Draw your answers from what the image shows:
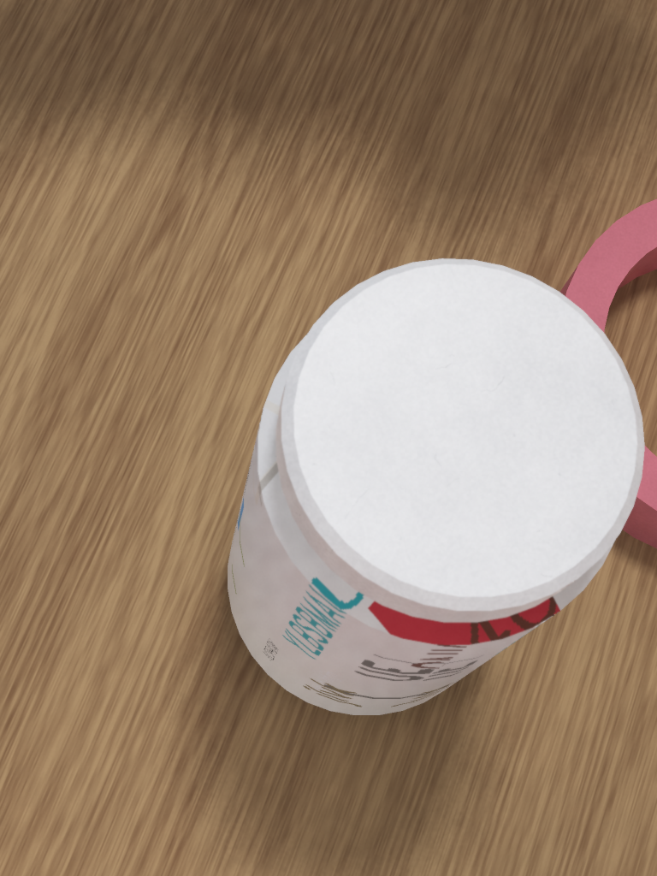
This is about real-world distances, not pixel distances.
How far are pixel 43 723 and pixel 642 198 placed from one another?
22.3 cm

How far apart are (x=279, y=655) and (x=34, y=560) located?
0.251ft

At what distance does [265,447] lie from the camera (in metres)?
0.264

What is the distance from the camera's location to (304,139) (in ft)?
1.360

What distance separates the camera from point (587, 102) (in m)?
0.429

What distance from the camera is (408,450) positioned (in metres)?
0.247

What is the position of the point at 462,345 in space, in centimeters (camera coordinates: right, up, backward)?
(2.3, 1.6, -25.4)

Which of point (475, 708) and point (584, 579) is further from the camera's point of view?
point (475, 708)

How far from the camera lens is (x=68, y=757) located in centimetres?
35.6

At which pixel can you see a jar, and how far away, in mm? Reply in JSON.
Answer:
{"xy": [429, 483], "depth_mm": 246}

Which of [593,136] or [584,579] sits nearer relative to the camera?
[584,579]

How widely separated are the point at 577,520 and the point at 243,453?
152 mm

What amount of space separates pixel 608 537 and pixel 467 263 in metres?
0.055

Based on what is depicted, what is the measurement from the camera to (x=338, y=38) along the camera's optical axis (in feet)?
1.397

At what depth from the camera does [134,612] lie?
369 millimetres

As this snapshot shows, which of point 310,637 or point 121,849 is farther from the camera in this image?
point 121,849

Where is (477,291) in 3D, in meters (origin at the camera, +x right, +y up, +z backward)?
(0.027, 0.026, -0.258)

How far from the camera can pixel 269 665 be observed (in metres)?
0.351
